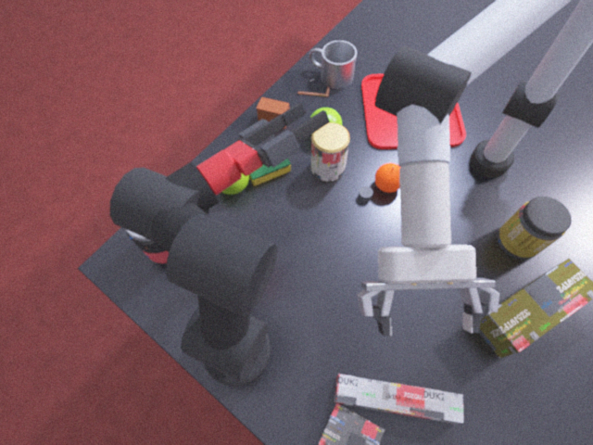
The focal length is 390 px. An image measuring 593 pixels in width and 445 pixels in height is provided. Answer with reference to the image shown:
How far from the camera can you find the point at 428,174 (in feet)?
1.169

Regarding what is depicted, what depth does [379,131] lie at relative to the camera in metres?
0.913

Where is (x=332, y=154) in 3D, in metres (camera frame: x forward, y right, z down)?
(0.767, 0.069, -0.133)

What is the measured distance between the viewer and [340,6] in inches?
95.43

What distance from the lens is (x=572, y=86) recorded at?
96.4 centimetres

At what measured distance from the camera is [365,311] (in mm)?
361

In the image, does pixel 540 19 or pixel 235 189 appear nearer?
pixel 540 19

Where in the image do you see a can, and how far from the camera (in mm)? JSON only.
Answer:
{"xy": [329, 152], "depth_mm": 762}

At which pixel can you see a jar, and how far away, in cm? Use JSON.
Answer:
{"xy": [534, 227], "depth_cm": 67.8}

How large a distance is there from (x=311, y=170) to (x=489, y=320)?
1.468ft

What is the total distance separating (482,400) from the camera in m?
0.659

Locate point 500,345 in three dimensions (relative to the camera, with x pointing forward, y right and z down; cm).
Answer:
(66.4, 33.9, 20.4)

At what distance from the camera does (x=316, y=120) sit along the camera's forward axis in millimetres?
553

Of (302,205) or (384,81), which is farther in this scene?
(302,205)

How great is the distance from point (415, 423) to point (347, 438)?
0.388 ft

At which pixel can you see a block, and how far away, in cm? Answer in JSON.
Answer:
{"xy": [271, 108], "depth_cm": 89.1}

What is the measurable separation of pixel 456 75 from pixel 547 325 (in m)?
0.492

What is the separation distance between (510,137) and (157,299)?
2.425 ft

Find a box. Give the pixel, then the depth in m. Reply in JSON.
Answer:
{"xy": [399, 399], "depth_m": 0.625}

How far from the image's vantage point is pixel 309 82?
99.3cm
